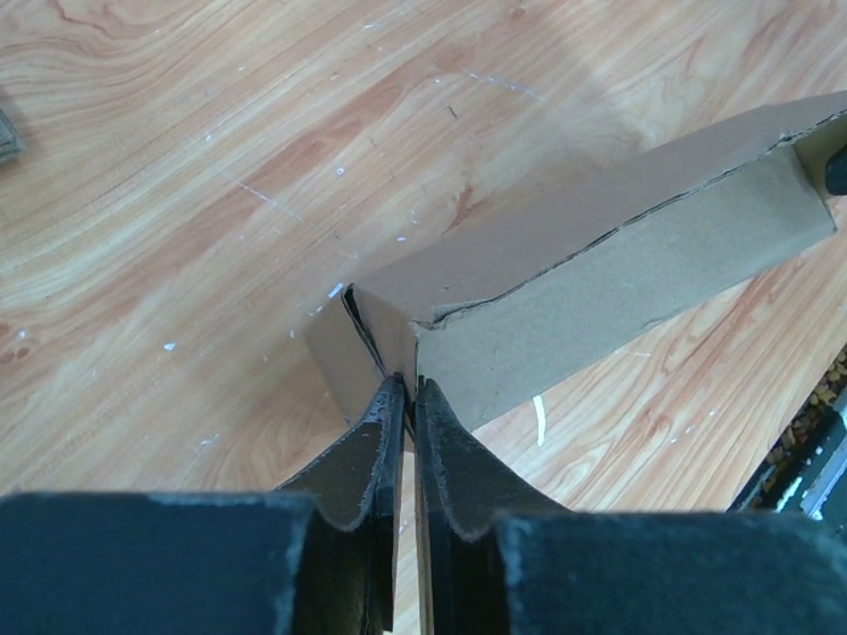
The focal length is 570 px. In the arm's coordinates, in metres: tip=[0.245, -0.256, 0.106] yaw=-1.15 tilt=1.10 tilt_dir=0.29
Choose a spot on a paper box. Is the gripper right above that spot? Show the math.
Paper box: at (496, 327)
Going straight down, the gripper lands at: (352, 406)
Error right in the image ≈ 0.026 m
Error up in the image ≈ 0.019 m
Image right, in the arm's axes = (cos(yaw), sin(yaw)) = (cos(-1.15), sin(-1.15)) = (0.408, -0.913)
Image up, in the arm's axes = (-sin(yaw), cos(yaw)) = (0.913, 0.408)
Move = error right * image right + error up * image up = 0.026 * (0.408, -0.913) + 0.019 * (0.913, 0.408) = (0.028, -0.016) m
Target = tip + move = (0.245, -0.256) + (0.028, -0.016) = (0.273, -0.272) m
Distance to move = sqrt(0.028^2 + (-0.016)^2) = 0.032 m
Lined up (within 0.02 m)? 0.032 >= 0.02, so no
